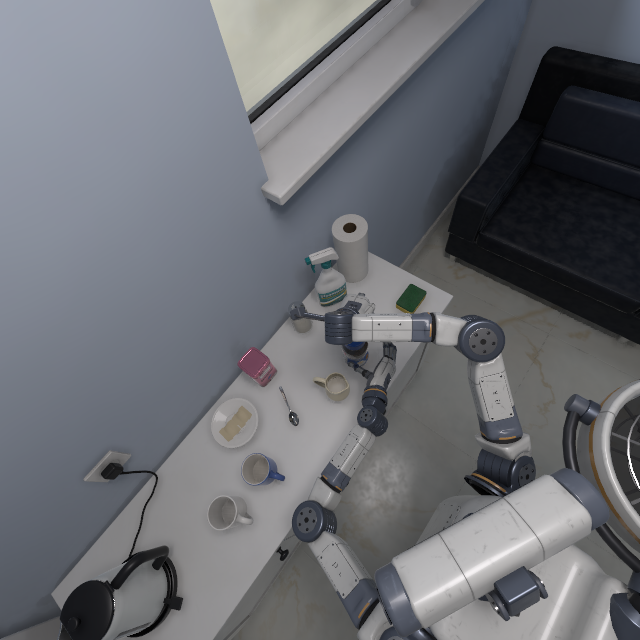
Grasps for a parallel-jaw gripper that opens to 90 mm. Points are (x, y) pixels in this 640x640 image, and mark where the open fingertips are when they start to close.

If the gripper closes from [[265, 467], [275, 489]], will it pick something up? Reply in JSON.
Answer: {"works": false, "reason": "slips"}

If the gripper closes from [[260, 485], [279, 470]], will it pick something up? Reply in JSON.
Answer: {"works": true}

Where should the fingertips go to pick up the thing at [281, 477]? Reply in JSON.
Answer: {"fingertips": [[261, 487], [276, 461]]}

